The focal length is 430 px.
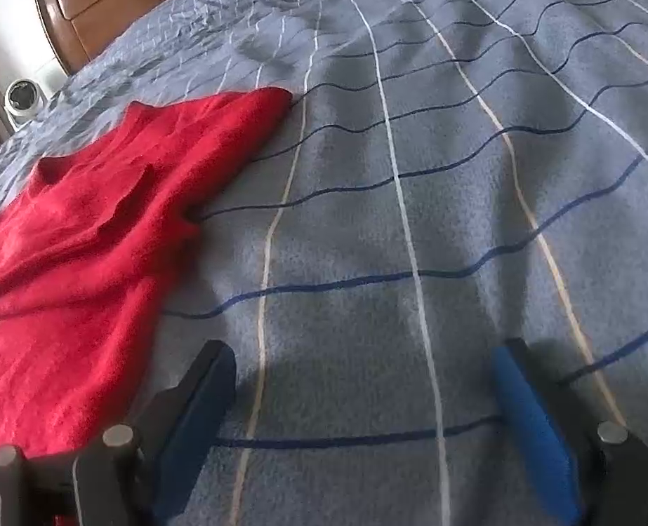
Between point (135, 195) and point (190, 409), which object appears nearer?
point (190, 409)

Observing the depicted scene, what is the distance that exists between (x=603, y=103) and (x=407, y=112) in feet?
0.328

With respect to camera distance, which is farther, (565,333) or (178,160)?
(178,160)

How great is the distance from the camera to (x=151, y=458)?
2.81 inches

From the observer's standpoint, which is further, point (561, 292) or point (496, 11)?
point (496, 11)

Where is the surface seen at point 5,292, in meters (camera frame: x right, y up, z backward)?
(-0.190, -0.021, -0.205)

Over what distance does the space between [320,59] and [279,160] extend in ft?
0.419

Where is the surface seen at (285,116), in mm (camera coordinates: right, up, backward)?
(-24, 87, -247)

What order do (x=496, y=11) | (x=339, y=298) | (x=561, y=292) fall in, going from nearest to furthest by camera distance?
(x=561, y=292)
(x=339, y=298)
(x=496, y=11)

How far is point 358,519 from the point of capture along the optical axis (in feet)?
0.267

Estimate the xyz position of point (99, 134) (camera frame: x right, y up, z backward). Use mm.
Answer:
(-276, 150, -457)

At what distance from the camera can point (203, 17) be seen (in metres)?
1.106

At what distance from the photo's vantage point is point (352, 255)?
0.146m

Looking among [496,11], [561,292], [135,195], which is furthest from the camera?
[496,11]

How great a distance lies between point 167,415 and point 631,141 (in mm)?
173

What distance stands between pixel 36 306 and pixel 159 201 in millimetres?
84

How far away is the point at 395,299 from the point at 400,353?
2.0cm

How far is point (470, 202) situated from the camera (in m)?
0.145

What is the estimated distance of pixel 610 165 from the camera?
0.127 metres

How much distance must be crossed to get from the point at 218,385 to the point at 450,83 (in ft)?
0.657

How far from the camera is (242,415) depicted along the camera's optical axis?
113 mm

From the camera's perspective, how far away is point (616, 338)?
0.290 ft

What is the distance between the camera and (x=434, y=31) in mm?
280
